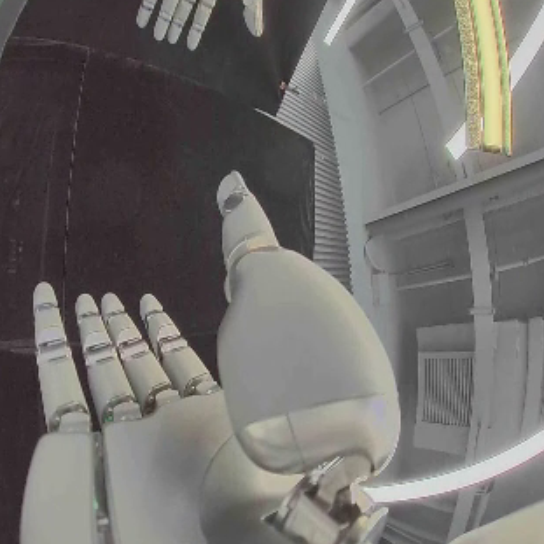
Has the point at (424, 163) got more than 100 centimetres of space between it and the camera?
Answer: yes
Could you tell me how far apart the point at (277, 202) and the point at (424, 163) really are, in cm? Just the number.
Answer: 175.4
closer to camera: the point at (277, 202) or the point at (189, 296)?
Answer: point at (189, 296)
